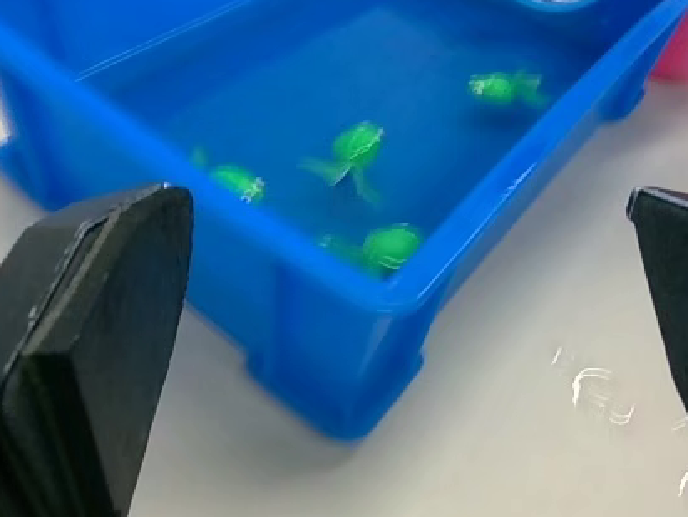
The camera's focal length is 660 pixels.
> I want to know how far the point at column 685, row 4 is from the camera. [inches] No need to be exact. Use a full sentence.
The z-distance from the camera to the point at column 685, row 4 is 11 inches.
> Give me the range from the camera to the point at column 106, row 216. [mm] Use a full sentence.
From the viewpoint of this photo, the point at column 106, row 216 is 75 millimeters away.
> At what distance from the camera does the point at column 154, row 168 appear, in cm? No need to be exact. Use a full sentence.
The point at column 154, row 168 is at a depth of 18 centimeters.
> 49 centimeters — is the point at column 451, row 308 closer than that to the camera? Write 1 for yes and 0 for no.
1
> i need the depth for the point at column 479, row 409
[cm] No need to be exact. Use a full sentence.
The z-distance from the camera to the point at column 479, row 409 is 24 centimeters.
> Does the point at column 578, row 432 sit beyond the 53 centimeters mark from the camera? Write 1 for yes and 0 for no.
0
